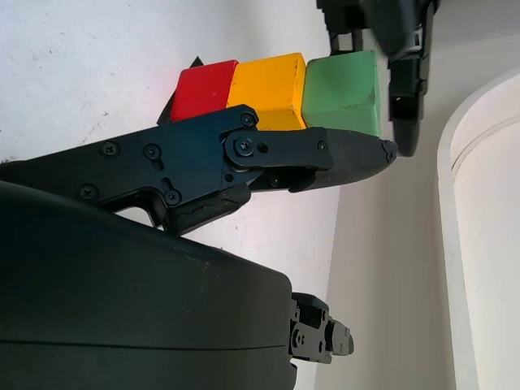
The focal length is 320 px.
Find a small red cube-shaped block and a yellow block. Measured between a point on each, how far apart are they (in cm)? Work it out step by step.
Small red cube-shaped block: at (203, 85), depth ≈ 24.0 cm
Yellow block: at (268, 84), depth ≈ 21.8 cm
Difference in the image plane ≈ 4.9 cm
Depth difference = 24.0 − 21.8 = 2.2 cm
Straight-line distance = √(difference in the image plane² + depth difference²) = √(4.9² + 2.2²) = 5.4 cm
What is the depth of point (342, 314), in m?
0.874
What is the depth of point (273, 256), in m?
0.438
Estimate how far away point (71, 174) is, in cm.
6.9
